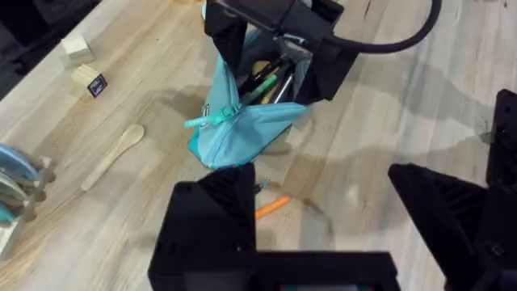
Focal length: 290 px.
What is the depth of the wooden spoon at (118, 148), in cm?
37.4
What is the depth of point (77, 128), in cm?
41.1
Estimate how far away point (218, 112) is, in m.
0.343
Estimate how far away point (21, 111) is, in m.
0.409
